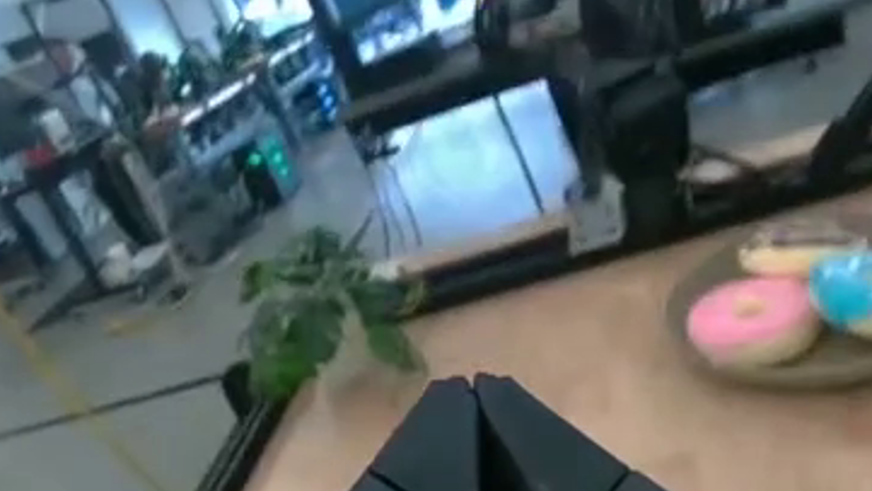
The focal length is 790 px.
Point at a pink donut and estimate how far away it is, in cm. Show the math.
Location: (752, 325)
Opposite edges: (687, 322), (820, 322)
Apparent size = 820 - 687 = 133 px
Real size ≈ 8.3 cm
Depth = focal length * real size / apparent size = 790 * 8.3 / 133 = 49.3 cm
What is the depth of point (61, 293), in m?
4.871
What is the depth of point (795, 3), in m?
1.054
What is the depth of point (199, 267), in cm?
464.2
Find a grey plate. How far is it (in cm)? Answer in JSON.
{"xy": [849, 361], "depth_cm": 47.7}
